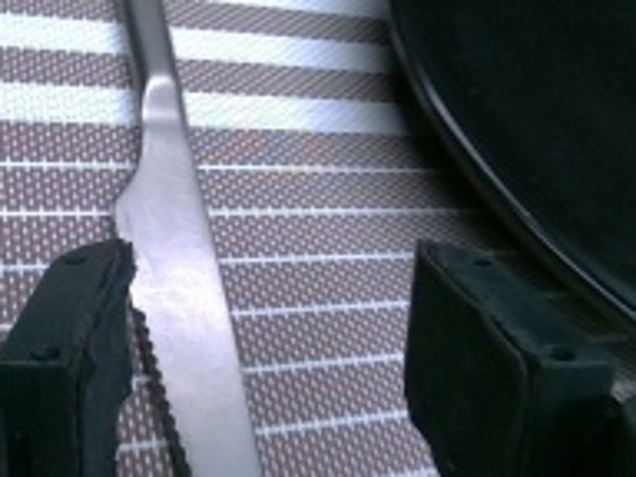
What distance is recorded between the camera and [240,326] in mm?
149

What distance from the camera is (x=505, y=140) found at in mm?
200

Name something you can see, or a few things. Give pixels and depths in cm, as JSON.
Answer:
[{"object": "knife", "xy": [180, 279], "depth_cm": 14.8}]

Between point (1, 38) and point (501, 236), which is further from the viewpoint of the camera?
point (501, 236)

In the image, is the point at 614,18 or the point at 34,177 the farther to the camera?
the point at 614,18

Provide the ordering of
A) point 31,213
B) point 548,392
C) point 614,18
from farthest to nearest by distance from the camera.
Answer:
point 614,18
point 31,213
point 548,392

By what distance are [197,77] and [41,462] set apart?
12.9cm

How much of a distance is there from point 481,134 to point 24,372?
150mm

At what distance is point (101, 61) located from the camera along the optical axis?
0.564 feet

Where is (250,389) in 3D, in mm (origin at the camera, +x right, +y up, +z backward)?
(-14, -30, -142)

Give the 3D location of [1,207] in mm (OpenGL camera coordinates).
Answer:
(-65, 7, -141)

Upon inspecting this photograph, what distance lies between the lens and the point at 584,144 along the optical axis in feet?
0.712

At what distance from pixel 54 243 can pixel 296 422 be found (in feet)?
0.200

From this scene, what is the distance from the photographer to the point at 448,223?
0.189 meters

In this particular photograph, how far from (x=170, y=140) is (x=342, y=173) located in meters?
0.044

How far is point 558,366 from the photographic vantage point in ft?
0.243

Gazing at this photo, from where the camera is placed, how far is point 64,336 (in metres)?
0.074

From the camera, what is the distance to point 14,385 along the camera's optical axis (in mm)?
68
